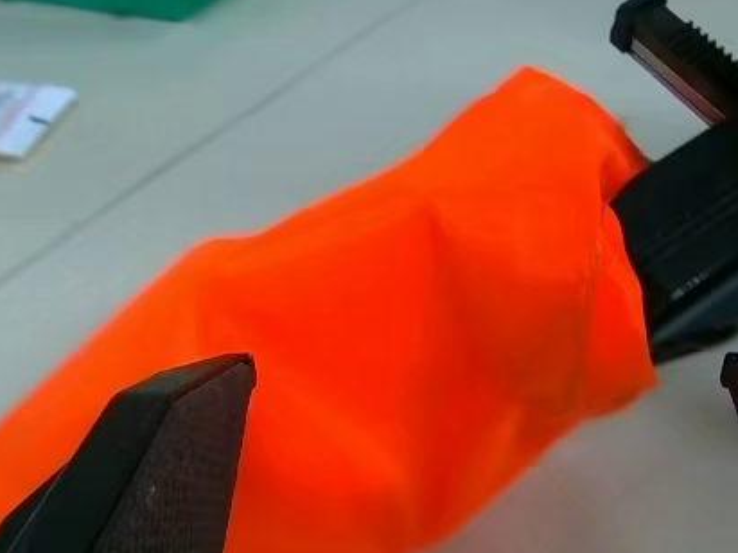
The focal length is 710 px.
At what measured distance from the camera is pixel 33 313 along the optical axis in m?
0.24

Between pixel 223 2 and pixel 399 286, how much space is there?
39.7 cm

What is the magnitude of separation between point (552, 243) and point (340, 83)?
0.29 meters

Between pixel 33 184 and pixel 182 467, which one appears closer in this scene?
pixel 182 467

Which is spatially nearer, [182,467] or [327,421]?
[182,467]

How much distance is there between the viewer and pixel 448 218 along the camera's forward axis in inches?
4.33

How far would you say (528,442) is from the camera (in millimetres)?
116

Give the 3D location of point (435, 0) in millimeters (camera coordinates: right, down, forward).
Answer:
(42, -173, 455)

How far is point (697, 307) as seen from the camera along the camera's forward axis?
108 millimetres

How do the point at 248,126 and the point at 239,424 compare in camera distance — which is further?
the point at 248,126

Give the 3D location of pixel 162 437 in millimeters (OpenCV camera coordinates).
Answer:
(-21, 16, 73)

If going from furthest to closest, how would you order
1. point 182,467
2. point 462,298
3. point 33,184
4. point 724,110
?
point 33,184 → point 724,110 → point 462,298 → point 182,467

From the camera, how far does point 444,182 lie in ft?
0.39

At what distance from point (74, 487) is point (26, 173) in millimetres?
284

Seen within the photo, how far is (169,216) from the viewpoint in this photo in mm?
283

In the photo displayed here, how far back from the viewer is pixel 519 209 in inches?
4.23

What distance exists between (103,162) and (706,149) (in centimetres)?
26.5

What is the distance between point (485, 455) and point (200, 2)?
0.40 meters

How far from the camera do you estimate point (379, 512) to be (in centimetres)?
12.0

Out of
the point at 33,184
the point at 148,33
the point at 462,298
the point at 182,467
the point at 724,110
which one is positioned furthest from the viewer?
the point at 148,33

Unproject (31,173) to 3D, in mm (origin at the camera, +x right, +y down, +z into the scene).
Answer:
(-143, -44, 315)

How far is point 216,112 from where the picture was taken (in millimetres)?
350

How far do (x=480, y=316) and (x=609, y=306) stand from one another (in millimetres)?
19
